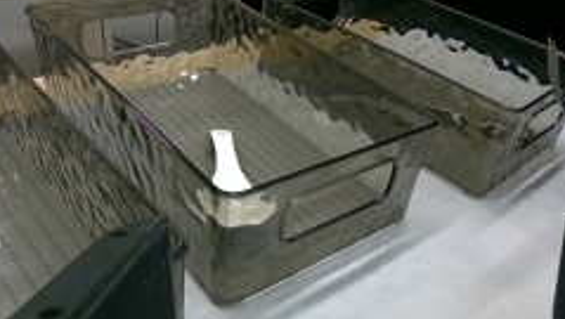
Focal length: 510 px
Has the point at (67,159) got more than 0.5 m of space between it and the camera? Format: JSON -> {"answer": false}
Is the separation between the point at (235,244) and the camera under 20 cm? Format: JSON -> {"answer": false}
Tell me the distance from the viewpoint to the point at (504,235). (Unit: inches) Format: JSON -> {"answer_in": 13.6}
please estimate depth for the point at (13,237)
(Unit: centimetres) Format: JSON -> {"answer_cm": 29.3}
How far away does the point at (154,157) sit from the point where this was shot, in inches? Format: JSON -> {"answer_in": 10.8}
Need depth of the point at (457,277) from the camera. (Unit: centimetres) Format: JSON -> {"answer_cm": 30.4}
